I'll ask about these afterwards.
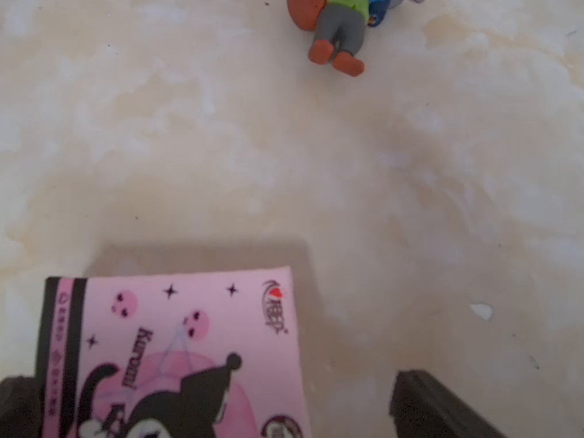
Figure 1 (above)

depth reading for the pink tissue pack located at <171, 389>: 10.1 cm
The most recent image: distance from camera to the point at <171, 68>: 15.6 cm
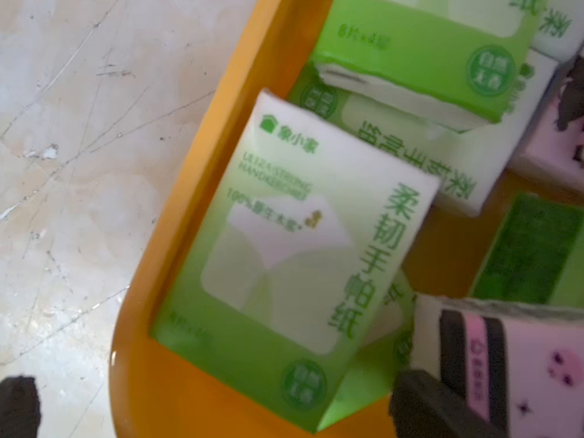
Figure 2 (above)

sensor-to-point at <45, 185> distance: 15.6 cm
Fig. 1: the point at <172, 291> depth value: 10.8 cm
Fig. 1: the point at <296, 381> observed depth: 10.9 cm
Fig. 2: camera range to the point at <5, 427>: 7.7 cm
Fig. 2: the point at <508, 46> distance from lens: 11.6 cm
